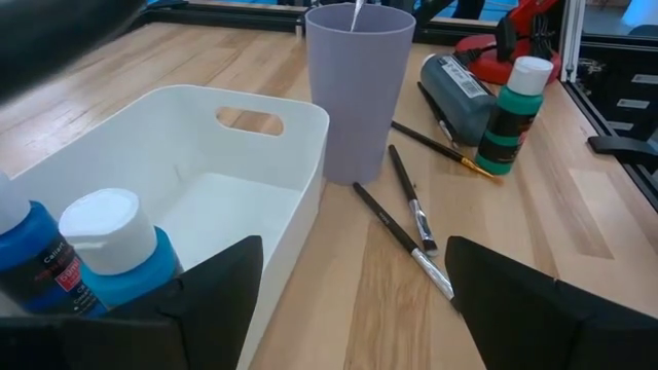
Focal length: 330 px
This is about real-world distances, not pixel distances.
Going straight from point (595, 156) to point (364, 354) covers 32cm.
Seen from the camera, point (544, 65) lies at a depth of 25cm.
Point (521, 138) has a depth from the camera of 28cm.
The depth at point (357, 300) is 21cm.
Between point (364, 354) and the white bin seen at (257, 185), the object deeper in the scene is the white bin seen at (257, 185).
